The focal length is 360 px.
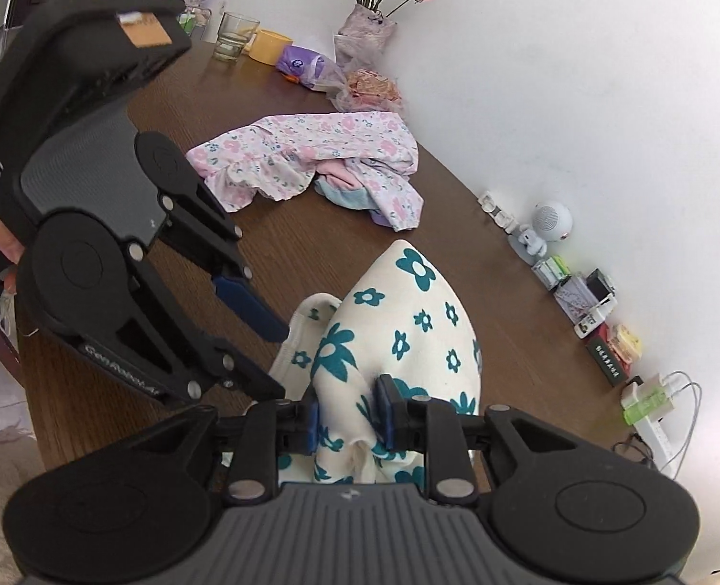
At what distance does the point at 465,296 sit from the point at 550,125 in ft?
1.559

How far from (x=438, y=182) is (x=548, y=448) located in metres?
0.663

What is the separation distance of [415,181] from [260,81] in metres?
0.369

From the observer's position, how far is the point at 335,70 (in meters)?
0.645

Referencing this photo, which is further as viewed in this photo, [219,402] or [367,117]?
[367,117]

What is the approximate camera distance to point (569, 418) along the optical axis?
0.373 m

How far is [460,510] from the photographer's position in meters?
0.050

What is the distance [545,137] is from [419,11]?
49.2cm

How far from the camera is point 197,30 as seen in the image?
1447mm

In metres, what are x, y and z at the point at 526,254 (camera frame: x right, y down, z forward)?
(0.325, -0.076, 0.640)

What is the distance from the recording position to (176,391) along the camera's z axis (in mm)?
114

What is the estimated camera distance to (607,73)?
484 millimetres

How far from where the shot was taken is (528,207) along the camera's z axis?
2.225 ft

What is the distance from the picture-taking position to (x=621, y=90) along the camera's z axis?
47.6 cm

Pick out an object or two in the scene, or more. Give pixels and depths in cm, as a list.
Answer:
- pink floral clothes (314, 162): 40.7 cm

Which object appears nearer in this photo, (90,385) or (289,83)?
(90,385)

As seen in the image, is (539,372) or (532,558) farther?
(539,372)

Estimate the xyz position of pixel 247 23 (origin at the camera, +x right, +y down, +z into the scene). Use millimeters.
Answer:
(-239, -586, 585)
